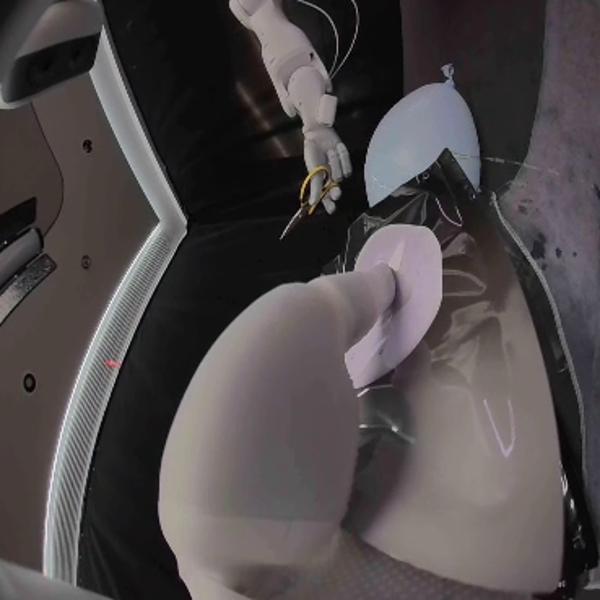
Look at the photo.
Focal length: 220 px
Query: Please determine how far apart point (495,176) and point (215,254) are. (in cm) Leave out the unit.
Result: 139.9
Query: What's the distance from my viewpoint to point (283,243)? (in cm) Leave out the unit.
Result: 117.1
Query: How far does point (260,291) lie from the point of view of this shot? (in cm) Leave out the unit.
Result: 104.4
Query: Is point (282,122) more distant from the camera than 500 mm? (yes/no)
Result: Yes.
